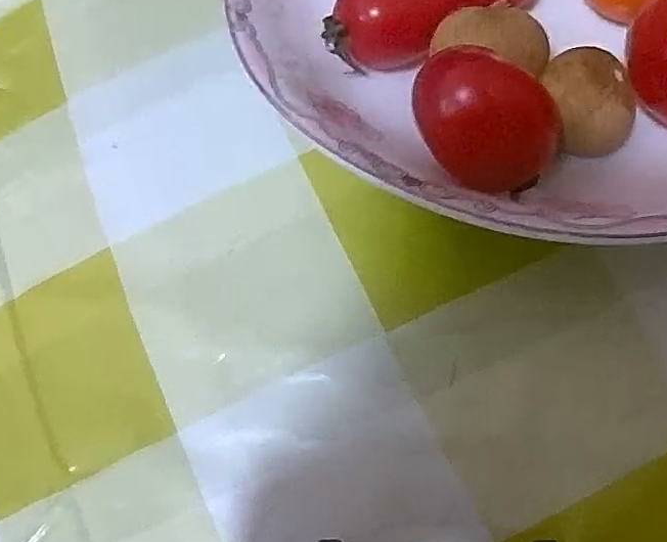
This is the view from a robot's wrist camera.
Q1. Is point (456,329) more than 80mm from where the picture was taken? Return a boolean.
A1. true

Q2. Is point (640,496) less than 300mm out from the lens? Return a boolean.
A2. true

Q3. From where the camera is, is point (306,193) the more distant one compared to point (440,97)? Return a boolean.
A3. true

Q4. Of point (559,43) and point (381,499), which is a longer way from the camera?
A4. point (559,43)

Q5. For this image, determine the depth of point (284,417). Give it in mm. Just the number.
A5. 180

